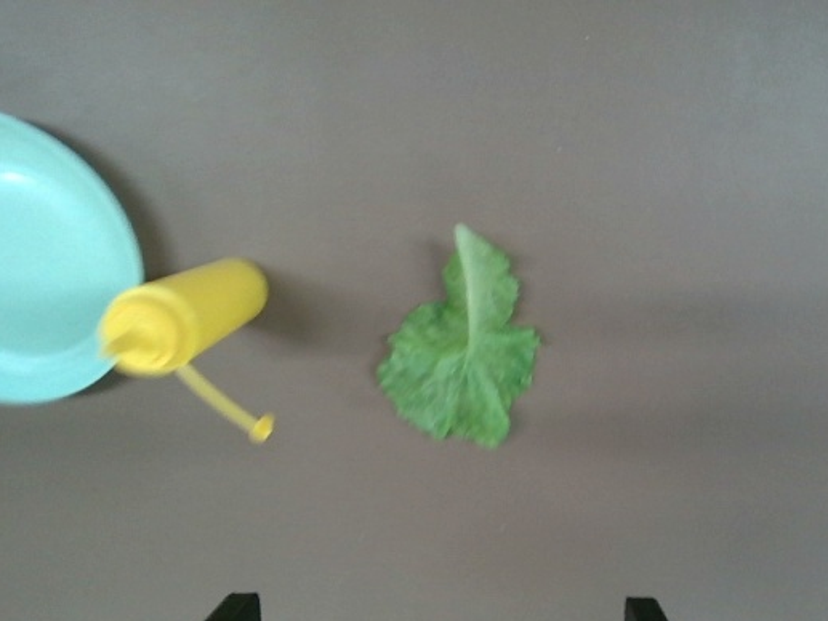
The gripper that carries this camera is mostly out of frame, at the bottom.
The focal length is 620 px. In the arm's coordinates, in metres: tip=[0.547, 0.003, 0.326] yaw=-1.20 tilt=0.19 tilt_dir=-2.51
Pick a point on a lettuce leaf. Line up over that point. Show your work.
Lettuce leaf: pixel (455, 372)
Spot straight below the gripper: (449, 343)
Offset right in the picture ≈ 0.004 m
Offset up in the picture ≈ -0.022 m
Picture right, in the arm's axes = (cos(yaw), sin(yaw)) = (cos(-1.20), sin(-1.20)) = (0.362, -0.932)
Picture up, in the arm's axes = (-sin(yaw), cos(yaw)) = (0.932, 0.362)
Move = offset right × picture right + offset up × picture up = 0.004 × (0.362, -0.932) + (-0.022) × (0.932, 0.362) = (-0.019, -0.012) m
Goal = tip + move = (0.547, 0.003) + (-0.019, -0.012) = (0.528, -0.009) m
Length of the move = √((-0.019)² + (-0.012)²) = 0.022 m
Lined up already (within 0.02 m)? 0.022 ≥ 0.02, so no
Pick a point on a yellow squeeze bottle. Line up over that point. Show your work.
Yellow squeeze bottle: pixel (159, 324)
Spot straight below the gripper: (449, 343)
Offset right in the picture ≈ -0.147 m
Offset up in the picture ≈ 0.044 m
Picture right, in the arm's axes = (cos(yaw), sin(yaw)) = (cos(-1.20), sin(-1.20)) = (0.362, -0.932)
Picture up, in the arm's axes = (-sin(yaw), cos(yaw)) = (0.932, 0.362)
Move = offset right × picture right + offset up × picture up = -0.147 × (0.362, -0.932) + 0.044 × (0.932, 0.362) = (-0.012, 0.153) m
Goal = tip + move = (0.547, 0.003) + (-0.012, 0.153) = (0.535, 0.156) m
Length of the move = √((-0.012)² + 0.153²) = 0.153 m
Lined up already (within 0.02 m)? 0.153 ≥ 0.02, so no
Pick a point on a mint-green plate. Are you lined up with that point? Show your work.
Mint-green plate: pixel (56, 252)
Spot straight below the gripper: (449, 343)
Offset right in the picture ≈ -0.277 m
Offset up in the picture ≈ 0.071 m
Picture right, in the arm's axes = (cos(yaw), sin(yaw)) = (cos(-1.20), sin(-1.20)) = (0.362, -0.932)
Picture up, in the arm's axes = (-sin(yaw), cos(yaw)) = (0.932, 0.362)
Move = offset right × picture right + offset up × picture up = -0.277 × (0.362, -0.932) + 0.071 × (0.932, 0.362) = (-0.034, 0.284) m
Goal = tip + move = (0.547, 0.003) + (-0.034, 0.284) = (0.513, 0.287) m
Length of the move = √((-0.034)² + 0.284²) = 0.286 m
Lined up (within 0.02 m)? 0.286 ≥ 0.02, so no
